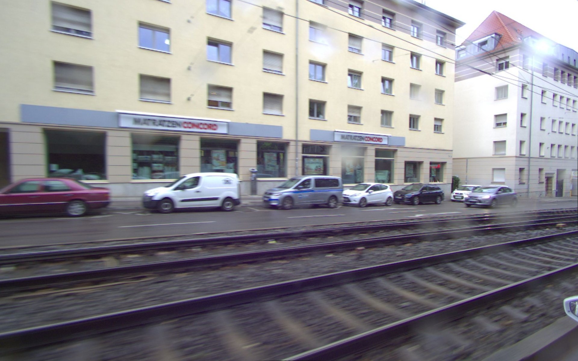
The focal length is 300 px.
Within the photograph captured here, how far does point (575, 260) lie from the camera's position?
5.52 m

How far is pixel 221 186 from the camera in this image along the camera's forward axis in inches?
546

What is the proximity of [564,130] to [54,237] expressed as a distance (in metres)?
53.9

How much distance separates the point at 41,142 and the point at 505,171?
39835 millimetres

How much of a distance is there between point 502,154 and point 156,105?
3465cm

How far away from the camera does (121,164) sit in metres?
16.1

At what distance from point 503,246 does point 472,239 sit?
685mm

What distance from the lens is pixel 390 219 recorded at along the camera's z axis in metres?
9.46

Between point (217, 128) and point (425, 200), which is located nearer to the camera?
point (217, 128)

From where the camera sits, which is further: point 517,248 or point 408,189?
point 408,189

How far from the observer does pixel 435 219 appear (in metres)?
10.4

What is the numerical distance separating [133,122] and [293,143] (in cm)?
1034

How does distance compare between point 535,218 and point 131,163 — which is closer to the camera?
point 535,218

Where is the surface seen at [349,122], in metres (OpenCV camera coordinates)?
(4.77, -4.75, 24.21)

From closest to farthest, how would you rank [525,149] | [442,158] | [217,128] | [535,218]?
[535,218] < [217,128] < [442,158] < [525,149]

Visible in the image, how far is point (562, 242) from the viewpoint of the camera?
7.61 m

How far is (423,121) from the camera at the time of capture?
95.1ft

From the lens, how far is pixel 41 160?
47.8 ft

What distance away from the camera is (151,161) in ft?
135

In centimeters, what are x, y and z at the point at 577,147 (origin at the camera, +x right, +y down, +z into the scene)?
(4035, -473, 4171)

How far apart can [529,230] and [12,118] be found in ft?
69.9

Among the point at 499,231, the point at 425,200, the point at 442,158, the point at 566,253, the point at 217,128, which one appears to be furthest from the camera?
the point at 442,158

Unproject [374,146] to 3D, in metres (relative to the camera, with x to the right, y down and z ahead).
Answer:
(7.39, -3.13, 26.24)
